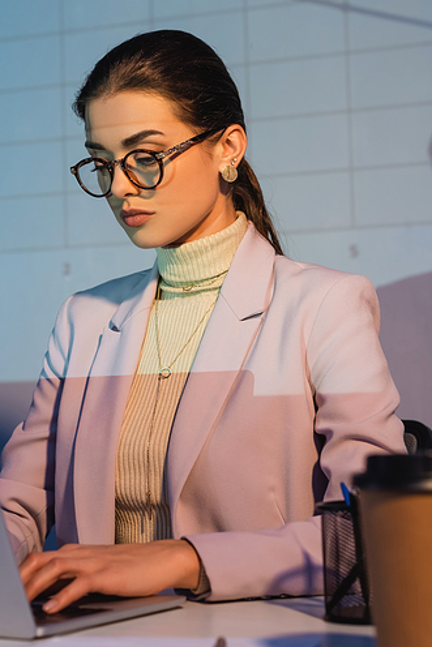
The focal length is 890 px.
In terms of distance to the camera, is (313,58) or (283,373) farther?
(313,58)

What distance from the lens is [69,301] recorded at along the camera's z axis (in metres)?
1.68

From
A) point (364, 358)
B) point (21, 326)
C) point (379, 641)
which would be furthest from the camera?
point (21, 326)

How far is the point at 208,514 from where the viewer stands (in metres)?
1.36

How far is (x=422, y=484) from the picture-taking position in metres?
0.58

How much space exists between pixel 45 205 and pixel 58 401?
18.9 inches

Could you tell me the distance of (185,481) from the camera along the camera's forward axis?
135cm

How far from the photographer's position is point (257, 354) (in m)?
1.40

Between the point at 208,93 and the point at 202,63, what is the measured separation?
58mm

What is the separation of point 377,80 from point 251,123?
250 millimetres

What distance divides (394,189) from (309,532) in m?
0.74

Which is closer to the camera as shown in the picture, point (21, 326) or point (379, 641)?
point (379, 641)

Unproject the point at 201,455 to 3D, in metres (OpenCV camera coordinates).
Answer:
(-0.02, 0.20, 1.35)

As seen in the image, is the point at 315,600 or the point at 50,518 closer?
the point at 315,600

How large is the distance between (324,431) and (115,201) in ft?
1.73

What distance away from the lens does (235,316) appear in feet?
4.79

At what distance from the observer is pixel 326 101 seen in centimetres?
163

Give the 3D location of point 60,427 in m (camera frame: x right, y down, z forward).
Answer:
(-0.26, 0.17, 1.49)

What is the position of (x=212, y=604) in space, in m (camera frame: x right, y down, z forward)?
(0.00, 0.29, 0.95)

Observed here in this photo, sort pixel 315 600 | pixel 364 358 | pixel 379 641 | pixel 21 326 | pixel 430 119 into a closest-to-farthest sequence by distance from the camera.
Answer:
1. pixel 379 641
2. pixel 315 600
3. pixel 364 358
4. pixel 430 119
5. pixel 21 326

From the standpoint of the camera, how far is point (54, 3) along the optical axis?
1851 millimetres

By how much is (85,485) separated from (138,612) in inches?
22.7

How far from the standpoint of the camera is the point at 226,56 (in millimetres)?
1697
